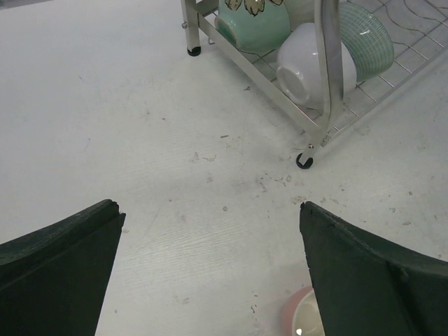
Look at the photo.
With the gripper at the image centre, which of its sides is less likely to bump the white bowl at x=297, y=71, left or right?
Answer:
left
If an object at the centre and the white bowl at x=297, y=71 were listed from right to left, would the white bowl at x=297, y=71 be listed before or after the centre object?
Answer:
before
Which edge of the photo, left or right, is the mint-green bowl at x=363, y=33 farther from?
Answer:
left
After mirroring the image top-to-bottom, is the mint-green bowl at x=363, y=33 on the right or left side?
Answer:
right
